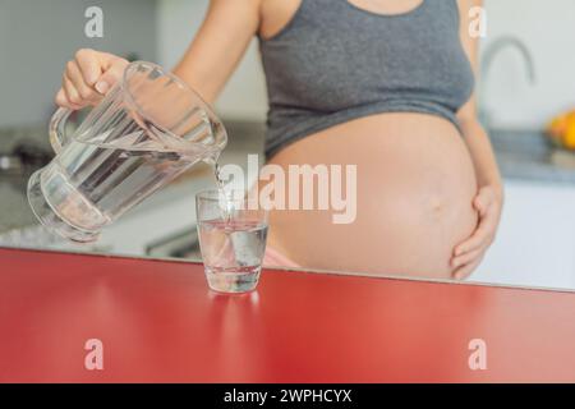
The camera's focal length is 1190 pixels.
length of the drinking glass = 0.11 metres
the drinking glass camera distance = 1.27 metres
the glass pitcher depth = 1.19 metres
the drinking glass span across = 0.07 metres
